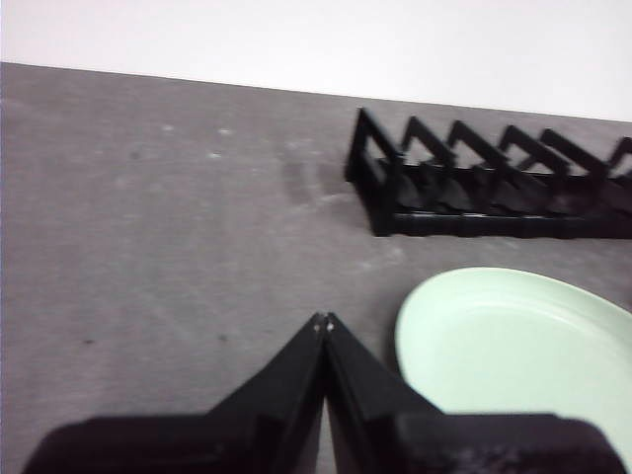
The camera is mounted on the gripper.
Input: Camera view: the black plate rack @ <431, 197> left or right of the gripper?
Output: From the hand's current position, the black plate rack @ <431, 197> is to the right.
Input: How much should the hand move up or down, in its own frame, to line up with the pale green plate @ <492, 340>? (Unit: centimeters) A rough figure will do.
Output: The TCP, moving up or down in the end effector's frame to center on the pale green plate @ <492, 340>, needs to go 10 cm down.
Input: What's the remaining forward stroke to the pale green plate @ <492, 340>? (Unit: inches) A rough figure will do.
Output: Measured along the approach axis, the fingertips are short of the pale green plate @ <492, 340> by 6 in.
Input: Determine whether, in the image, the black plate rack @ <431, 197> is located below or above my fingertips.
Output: In the image, the black plate rack @ <431, 197> is above the fingertips.
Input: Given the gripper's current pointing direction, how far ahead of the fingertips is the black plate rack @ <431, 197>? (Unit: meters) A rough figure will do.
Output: Looking down the gripper's axis, the fingertips are behind the black plate rack @ <431, 197> by 0.28 m.
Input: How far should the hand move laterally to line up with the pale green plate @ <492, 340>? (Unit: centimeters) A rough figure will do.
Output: Laterally, the pale green plate @ <492, 340> lies away from the gripper tips by 11 cm right.
